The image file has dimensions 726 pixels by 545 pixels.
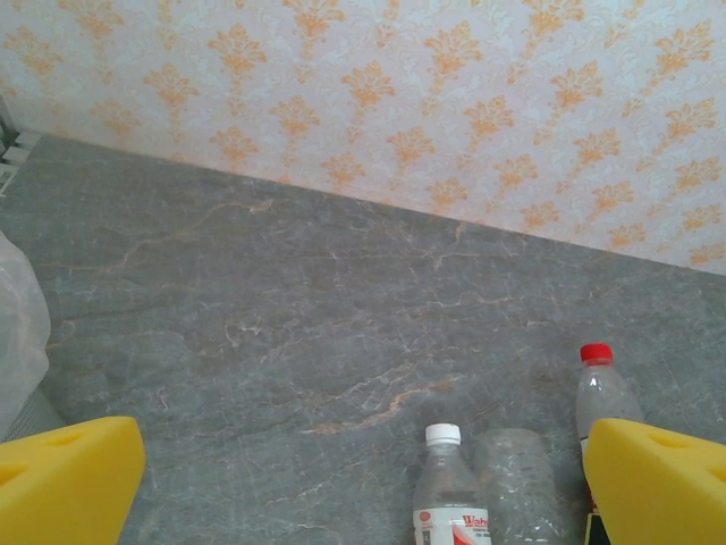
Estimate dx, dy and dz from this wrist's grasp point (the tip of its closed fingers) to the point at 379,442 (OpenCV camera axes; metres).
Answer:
(0.020, 0.131, 0.344)

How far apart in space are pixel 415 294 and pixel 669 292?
0.414 metres

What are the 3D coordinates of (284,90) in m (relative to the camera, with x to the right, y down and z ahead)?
(-0.082, -0.204, 0.495)

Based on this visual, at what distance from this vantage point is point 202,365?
436 millimetres

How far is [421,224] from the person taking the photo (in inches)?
24.19

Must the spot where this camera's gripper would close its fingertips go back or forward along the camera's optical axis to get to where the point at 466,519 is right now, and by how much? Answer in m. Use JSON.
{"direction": "forward", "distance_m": 0.262}

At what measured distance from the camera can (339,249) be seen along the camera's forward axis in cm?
55.6

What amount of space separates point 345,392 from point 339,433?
41 millimetres

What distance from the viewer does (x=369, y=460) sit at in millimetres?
425

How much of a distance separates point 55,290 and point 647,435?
1.661ft

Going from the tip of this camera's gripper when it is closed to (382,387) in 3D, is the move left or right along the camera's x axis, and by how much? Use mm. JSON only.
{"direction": "right", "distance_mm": 25}

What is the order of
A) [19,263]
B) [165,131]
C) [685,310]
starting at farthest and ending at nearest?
[685,310], [165,131], [19,263]

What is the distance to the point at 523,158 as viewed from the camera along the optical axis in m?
0.553

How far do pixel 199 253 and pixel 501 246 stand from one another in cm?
40.2

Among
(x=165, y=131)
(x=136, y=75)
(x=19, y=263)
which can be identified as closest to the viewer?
(x=19, y=263)

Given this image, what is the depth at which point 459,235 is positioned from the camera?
62.0cm

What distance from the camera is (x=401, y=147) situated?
549 millimetres

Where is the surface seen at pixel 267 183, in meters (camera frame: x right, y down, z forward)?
(-0.119, -0.118, 0.585)

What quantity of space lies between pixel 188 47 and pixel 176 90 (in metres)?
0.058

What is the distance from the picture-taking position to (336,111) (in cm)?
51.5

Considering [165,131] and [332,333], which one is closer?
[332,333]

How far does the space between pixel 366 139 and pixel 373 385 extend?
0.290 meters

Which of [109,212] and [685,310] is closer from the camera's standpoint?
[109,212]

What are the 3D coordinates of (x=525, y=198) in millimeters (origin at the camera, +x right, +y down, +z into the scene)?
(229, -103, 607)

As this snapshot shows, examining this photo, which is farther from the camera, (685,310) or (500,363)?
(685,310)

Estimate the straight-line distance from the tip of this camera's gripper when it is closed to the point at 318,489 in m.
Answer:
0.349

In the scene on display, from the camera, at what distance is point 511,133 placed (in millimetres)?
525
